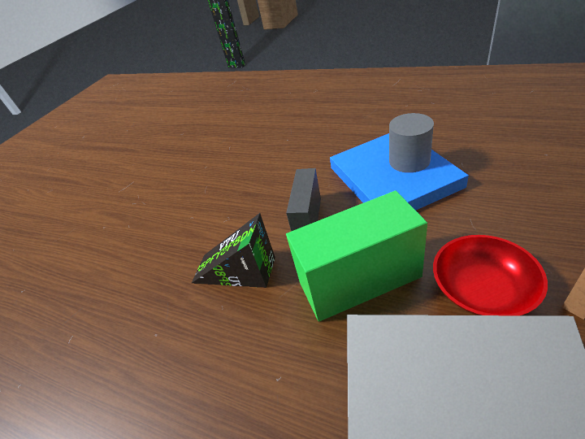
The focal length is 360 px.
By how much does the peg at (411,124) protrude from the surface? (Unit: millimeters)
53
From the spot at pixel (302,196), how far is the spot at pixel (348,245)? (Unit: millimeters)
117
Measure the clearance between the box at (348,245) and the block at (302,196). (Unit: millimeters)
45
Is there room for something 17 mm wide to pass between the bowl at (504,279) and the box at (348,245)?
no
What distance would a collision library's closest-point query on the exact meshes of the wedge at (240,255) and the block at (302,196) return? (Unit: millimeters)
29
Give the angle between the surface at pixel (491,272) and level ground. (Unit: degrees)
1
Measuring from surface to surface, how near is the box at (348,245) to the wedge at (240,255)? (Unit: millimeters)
36
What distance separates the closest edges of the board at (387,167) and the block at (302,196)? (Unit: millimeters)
41
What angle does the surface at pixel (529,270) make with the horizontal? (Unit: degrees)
57
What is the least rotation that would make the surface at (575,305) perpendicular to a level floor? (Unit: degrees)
0
